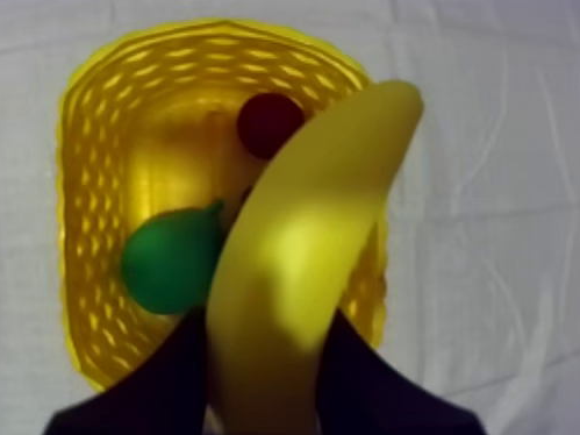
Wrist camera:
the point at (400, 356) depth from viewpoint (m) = 0.35
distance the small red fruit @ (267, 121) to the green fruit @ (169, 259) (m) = 0.11
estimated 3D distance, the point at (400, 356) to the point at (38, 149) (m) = 0.33
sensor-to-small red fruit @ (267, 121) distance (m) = 0.30
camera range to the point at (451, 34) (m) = 0.36
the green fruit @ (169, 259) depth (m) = 0.26
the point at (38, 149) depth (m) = 0.30
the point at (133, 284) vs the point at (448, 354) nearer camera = point at (133, 284)
